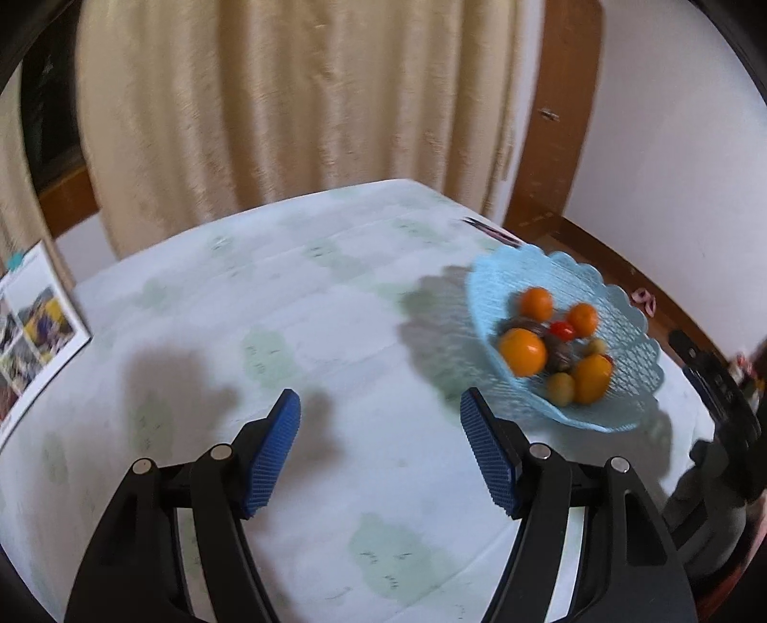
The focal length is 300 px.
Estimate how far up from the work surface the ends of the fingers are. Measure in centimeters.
8.4
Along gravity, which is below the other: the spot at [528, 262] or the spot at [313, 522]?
spot at [313, 522]
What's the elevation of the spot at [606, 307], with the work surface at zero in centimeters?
3.5
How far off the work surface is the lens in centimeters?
20.1
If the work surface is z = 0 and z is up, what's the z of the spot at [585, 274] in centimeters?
4.9
